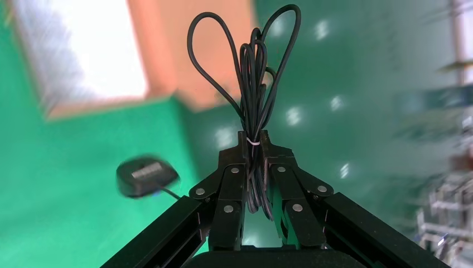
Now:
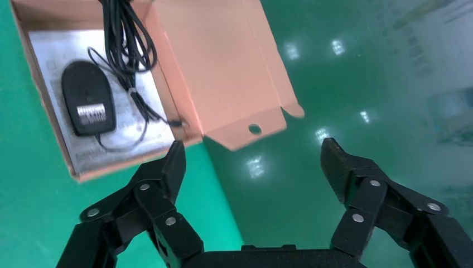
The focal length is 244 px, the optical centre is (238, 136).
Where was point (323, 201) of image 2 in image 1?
hidden
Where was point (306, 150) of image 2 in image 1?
[276, 127]
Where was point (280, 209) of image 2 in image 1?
hidden
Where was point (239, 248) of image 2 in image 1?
hidden
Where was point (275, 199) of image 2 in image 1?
hidden
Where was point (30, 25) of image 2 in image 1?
out of view
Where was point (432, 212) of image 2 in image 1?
on the gripper
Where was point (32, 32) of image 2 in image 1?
out of view
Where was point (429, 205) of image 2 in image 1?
on the gripper
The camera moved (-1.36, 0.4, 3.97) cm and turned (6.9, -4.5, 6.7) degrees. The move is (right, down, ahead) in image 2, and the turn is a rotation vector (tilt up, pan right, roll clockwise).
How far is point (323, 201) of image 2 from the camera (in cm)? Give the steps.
Match in image 1: hidden, so can't triangulate
Depth by eye ≈ 60.7 cm
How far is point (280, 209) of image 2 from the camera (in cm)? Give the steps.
Match in image 1: hidden, so can't triangulate
Depth by eye ≈ 52.3 cm
